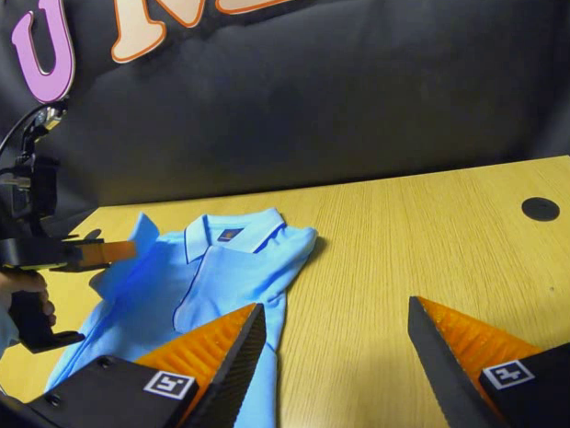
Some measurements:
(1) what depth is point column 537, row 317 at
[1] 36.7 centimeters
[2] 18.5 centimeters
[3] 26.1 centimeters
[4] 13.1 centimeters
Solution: [2]
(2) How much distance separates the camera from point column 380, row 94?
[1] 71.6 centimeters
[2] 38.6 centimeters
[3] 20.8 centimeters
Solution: [2]
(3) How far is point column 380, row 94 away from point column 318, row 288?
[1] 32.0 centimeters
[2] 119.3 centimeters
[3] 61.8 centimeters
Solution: [1]
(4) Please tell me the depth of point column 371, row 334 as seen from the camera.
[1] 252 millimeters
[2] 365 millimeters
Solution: [1]
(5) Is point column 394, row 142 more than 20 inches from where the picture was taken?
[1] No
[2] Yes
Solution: [1]
